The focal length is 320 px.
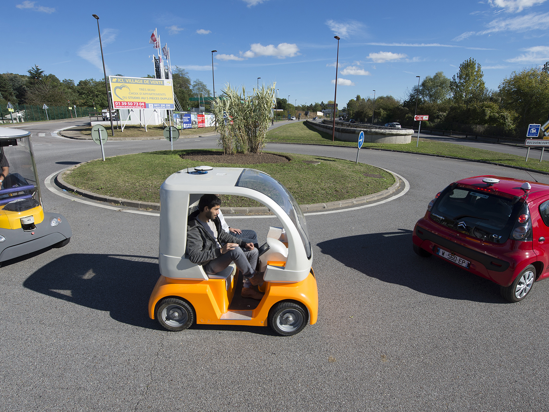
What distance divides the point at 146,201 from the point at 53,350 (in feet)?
16.3

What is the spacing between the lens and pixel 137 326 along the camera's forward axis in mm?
3440

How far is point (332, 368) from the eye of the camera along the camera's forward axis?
2962 millimetres

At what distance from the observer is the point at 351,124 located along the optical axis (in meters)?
40.6

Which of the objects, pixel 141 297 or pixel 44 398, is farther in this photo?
pixel 141 297

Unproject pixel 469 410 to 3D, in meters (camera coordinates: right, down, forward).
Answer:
(1.57, 1.65, 2.57)

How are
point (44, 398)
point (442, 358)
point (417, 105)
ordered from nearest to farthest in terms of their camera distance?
1. point (44, 398)
2. point (442, 358)
3. point (417, 105)

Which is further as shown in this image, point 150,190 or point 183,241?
point 150,190

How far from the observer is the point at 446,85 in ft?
221

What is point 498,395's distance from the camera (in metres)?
2.73

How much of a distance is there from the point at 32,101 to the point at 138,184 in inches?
2283

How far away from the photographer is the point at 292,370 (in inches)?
116

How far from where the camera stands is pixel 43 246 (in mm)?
4762

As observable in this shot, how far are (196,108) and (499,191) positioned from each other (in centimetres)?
6812

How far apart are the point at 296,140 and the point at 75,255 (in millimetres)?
22984

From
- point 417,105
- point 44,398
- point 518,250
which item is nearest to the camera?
point 44,398

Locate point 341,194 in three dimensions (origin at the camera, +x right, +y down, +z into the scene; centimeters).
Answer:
(188, -32, 892)

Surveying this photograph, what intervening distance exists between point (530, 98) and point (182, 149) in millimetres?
41311

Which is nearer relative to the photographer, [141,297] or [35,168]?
[141,297]

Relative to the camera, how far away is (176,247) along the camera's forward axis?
10.7 ft

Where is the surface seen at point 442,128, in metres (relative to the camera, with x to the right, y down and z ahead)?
(25.04, -11.60, 47.68)

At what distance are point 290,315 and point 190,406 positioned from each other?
50.7 inches

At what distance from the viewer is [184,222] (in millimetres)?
3178
